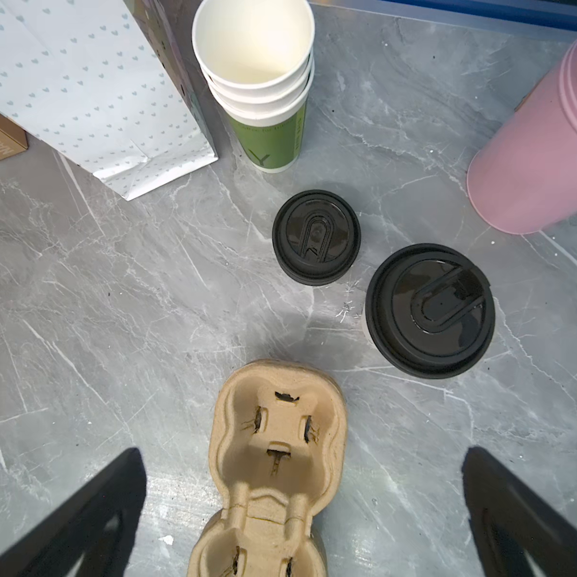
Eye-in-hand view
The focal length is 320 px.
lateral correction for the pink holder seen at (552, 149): right
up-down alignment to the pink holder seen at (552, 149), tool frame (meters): up: 0.06
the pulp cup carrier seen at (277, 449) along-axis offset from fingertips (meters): 0.13
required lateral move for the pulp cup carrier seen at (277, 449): left
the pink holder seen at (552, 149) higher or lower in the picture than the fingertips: higher
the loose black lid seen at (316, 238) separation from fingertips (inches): 9
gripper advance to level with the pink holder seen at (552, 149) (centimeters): 20
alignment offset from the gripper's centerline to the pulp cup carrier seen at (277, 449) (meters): left: 0.03, down: 0.17
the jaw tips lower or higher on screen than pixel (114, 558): higher
